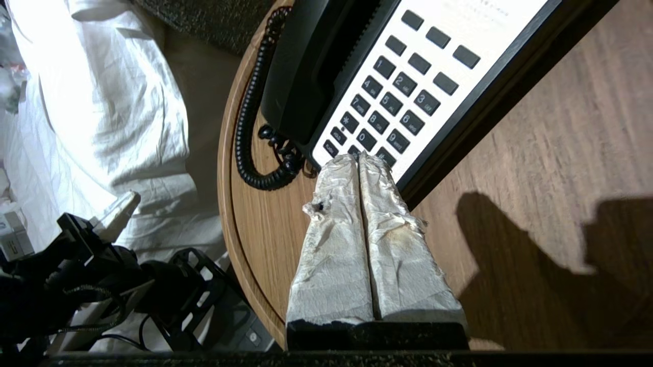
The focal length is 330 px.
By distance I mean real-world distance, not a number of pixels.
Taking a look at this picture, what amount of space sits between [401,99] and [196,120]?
451mm

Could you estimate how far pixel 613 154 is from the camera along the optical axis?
16.3 cm

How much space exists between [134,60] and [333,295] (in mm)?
494

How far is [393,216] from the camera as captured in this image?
0.308ft

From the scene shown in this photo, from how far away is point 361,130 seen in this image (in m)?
0.233

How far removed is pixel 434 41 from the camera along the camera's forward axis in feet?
0.635

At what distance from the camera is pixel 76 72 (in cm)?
44.2

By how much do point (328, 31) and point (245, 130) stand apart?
18.1 cm

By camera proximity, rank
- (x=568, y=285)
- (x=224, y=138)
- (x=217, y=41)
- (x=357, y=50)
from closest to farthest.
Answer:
(x=568, y=285)
(x=357, y=50)
(x=224, y=138)
(x=217, y=41)

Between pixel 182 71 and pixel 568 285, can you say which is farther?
pixel 182 71

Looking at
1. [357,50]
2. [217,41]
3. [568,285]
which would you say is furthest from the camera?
[217,41]

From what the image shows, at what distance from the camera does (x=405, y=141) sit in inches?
8.23

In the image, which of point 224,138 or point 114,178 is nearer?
point 224,138

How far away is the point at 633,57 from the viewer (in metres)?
0.153

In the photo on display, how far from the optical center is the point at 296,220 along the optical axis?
1.073ft

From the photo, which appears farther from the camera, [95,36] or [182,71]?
[182,71]

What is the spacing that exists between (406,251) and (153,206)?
608mm

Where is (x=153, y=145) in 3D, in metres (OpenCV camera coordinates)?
(-0.275, -0.063, 0.518)

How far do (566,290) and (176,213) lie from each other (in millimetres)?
624

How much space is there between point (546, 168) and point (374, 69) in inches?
4.84

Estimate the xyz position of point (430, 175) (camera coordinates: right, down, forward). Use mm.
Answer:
(69, -7, 220)

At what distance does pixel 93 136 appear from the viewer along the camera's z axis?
49.1 cm

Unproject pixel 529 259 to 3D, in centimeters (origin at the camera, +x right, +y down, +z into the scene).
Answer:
(12.3, 4.5, 19.7)
